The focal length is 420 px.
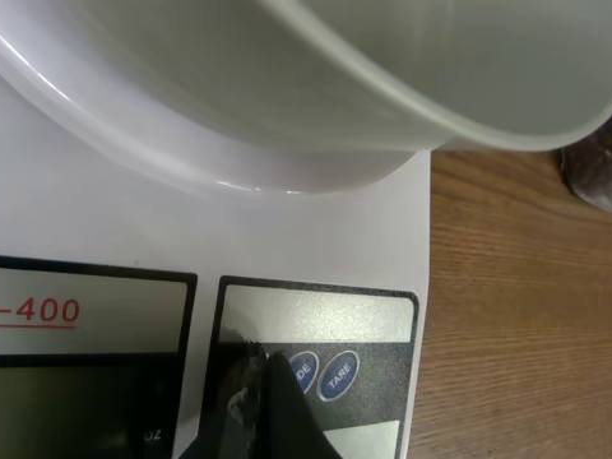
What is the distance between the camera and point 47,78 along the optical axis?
7.6 centimetres

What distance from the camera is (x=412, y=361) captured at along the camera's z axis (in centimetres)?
13.5

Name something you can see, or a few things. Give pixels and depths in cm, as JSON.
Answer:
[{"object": "blue buttons", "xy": [339, 375], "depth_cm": 11.6}]

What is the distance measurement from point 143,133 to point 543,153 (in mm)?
238

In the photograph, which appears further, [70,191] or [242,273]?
[242,273]

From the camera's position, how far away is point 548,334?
229 millimetres

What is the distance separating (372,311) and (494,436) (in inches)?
4.41

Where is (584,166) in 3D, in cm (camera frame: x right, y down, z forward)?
(15.6, -3.5, 24.4)

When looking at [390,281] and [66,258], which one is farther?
[390,281]

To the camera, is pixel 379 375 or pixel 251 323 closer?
pixel 251 323

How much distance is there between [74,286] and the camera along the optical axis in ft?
0.257

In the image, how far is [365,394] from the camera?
122 millimetres

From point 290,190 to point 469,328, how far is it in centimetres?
12.1

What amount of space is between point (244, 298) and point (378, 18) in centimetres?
9.8

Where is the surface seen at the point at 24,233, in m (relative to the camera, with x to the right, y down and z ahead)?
(-0.053, 0.001, 0.074)

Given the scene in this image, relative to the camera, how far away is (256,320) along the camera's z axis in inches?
4.02

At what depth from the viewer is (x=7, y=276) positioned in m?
0.072

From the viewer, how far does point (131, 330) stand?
3.32 inches
